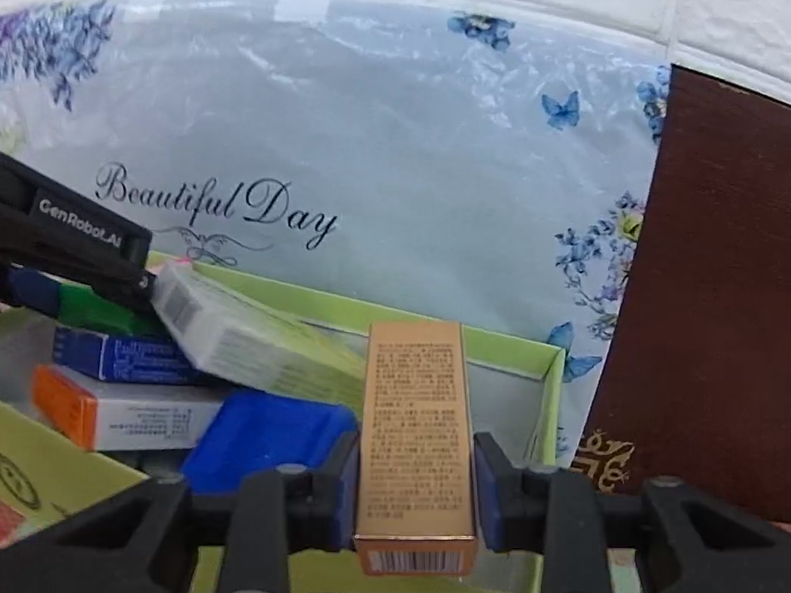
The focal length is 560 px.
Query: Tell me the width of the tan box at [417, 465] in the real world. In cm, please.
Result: about 2.7 cm
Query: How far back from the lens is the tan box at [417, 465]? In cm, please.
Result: about 12.8 cm
